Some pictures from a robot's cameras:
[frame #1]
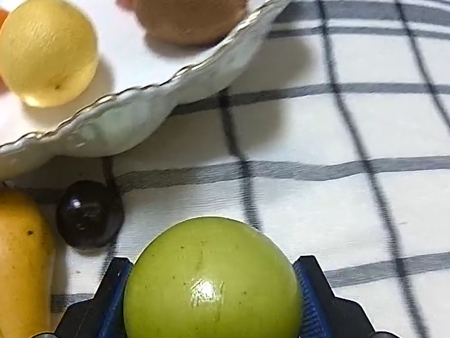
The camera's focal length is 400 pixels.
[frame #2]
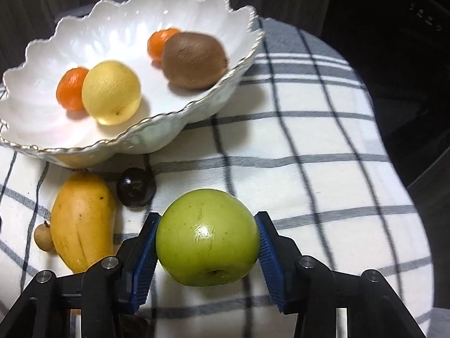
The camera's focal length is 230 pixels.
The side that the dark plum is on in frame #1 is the left.
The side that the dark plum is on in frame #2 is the left.
